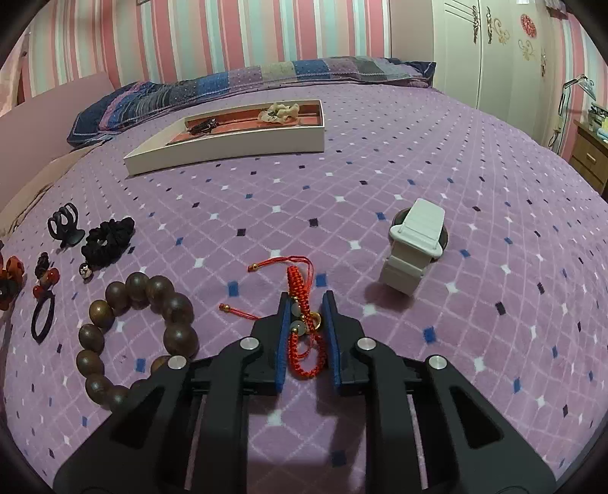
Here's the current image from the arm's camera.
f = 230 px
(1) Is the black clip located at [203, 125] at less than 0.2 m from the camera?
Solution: No
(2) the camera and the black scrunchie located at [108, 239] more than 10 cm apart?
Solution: Yes
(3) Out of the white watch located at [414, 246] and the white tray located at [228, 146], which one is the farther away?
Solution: The white tray lies farther out.
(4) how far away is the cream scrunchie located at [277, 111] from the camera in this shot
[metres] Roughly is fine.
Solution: I'd estimate 0.42 m.
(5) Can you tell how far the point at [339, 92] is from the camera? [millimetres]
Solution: I'd estimate 748 mm.
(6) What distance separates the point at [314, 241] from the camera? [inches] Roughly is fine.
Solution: 6 in, roughly.
